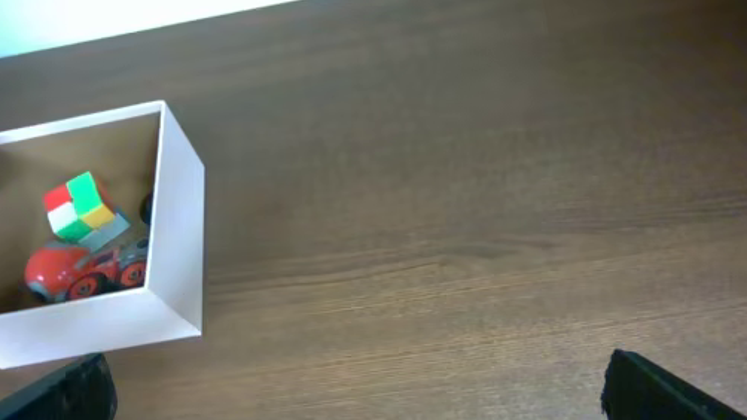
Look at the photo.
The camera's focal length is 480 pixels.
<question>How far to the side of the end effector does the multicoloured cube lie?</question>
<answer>Lining my fingers up with the multicoloured cube takes a sideways move of 0.244 m to the left.</answer>
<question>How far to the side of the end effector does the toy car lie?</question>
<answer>Lining my fingers up with the toy car takes a sideways move of 0.241 m to the left.</answer>
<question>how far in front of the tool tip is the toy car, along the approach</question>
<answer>Only counting the approach direction, the toy car is forward of the fingertip plane by 0.278 m.</answer>
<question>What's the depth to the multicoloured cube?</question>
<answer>The depth at the multicoloured cube is 0.450 m.</answer>
